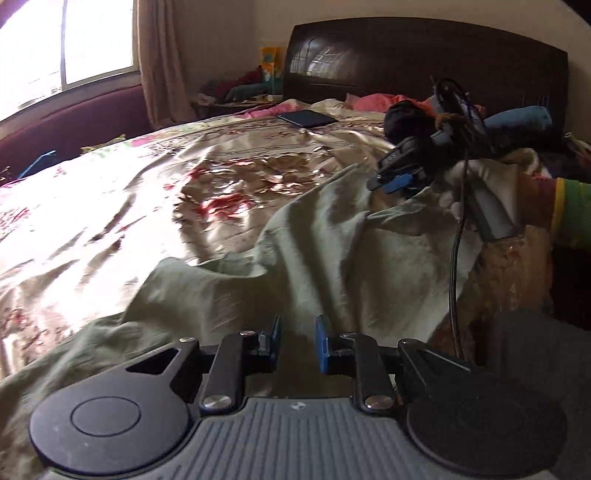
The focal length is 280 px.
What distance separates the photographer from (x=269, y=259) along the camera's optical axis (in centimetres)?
26.8

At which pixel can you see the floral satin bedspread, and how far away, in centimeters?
(111, 207), 41.8 centimeters

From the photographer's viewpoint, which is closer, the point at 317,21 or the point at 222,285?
the point at 222,285

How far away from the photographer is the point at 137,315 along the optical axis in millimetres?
208

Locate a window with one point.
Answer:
(55, 48)

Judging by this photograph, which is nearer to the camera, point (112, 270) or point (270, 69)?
point (112, 270)

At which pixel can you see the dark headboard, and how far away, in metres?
[425,55], 0.889 metres

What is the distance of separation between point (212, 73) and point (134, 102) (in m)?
0.694

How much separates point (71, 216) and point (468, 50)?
1.429m

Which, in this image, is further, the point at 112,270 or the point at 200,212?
the point at 200,212

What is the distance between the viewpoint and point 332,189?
0.428 metres

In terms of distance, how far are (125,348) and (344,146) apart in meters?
0.624

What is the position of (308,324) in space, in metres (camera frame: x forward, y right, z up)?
(0.215, 0.008, -0.053)

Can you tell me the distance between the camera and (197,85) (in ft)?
5.971

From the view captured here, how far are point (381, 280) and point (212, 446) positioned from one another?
25.3 centimetres

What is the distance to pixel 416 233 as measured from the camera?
34.8 centimetres

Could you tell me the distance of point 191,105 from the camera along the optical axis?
5.886 ft

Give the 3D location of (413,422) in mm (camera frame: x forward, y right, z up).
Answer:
(50, 26, -37)

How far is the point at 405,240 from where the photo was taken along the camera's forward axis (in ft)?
1.091

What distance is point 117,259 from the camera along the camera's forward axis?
29.7cm
